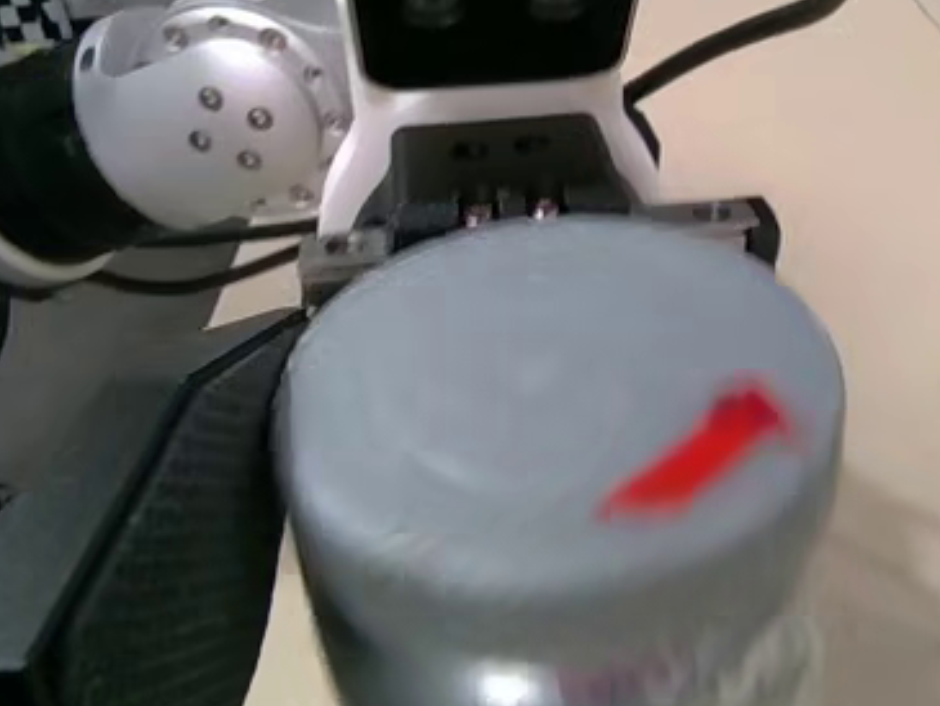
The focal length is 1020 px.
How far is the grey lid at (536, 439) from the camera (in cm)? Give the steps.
True size ≈ 4.5 cm
Edges: (279, 456), (840, 421)
Size in pixels = √((840 − 279)² + (456 − 421)²) = 562 px
Distance = focal length × true size / size in pixels = 1020 × 4.5 / 562 = 8.2 cm
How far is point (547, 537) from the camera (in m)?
0.071
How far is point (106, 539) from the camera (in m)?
0.062
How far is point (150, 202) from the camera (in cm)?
25.8
